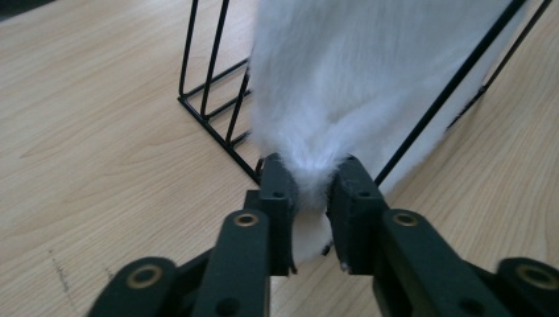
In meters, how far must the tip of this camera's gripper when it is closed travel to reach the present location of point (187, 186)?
0.103

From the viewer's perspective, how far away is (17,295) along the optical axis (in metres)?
0.156

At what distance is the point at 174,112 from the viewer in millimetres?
221

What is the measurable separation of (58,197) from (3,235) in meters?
0.034

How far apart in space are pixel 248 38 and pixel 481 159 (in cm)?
21.5

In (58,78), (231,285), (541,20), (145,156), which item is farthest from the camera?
(541,20)

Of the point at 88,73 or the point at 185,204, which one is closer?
the point at 185,204

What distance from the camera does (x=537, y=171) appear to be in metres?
0.193

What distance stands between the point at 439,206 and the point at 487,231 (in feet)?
0.095

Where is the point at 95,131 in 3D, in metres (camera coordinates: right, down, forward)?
(-0.138, -0.020, 0.213)

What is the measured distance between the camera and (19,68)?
0.250 metres

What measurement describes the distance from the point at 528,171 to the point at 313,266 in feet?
0.531

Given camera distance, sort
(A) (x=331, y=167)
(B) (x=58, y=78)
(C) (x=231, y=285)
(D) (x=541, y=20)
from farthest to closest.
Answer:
(D) (x=541, y=20), (B) (x=58, y=78), (A) (x=331, y=167), (C) (x=231, y=285)

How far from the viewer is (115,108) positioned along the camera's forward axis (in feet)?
0.736

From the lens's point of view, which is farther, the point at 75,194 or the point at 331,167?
the point at 75,194

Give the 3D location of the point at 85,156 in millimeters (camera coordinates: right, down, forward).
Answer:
(-138, -2, 201)

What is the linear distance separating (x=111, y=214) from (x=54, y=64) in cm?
17.0

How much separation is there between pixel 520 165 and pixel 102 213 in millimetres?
280

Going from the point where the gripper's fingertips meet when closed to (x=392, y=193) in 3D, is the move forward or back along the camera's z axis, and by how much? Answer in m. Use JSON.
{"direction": "forward", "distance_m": 0.072}

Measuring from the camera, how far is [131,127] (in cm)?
21.5

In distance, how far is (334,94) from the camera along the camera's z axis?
95 mm

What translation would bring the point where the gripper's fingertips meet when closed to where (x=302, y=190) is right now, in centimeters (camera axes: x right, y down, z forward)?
(-0.3, 0.3, -2.4)

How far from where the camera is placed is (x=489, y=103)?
0.739 ft

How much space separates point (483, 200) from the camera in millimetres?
182

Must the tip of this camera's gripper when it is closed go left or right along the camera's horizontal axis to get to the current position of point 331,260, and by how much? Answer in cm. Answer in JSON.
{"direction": "right", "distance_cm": 2.0}

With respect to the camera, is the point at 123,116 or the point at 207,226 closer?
the point at 207,226

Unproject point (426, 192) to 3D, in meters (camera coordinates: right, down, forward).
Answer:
(0.095, 0.022, 0.185)
